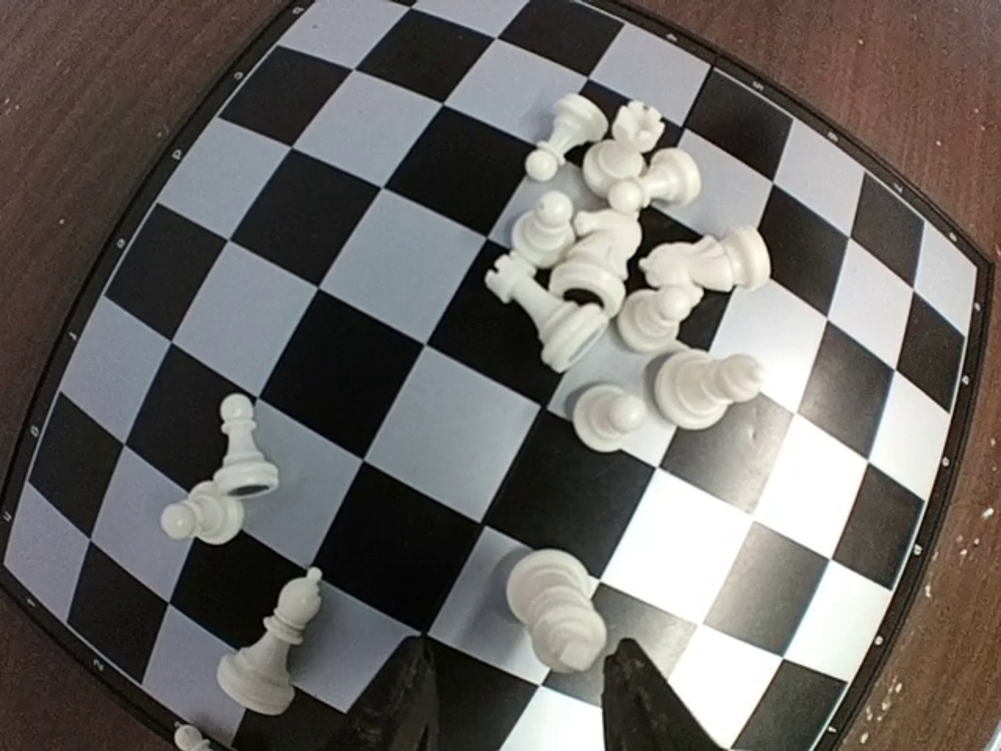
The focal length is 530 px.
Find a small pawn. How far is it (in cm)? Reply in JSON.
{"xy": [610, 413], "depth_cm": 12.2}
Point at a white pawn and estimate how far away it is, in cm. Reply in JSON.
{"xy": [696, 387], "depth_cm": 11.9}
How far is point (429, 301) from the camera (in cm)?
12.7
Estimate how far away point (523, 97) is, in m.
0.136
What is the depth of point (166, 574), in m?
0.114
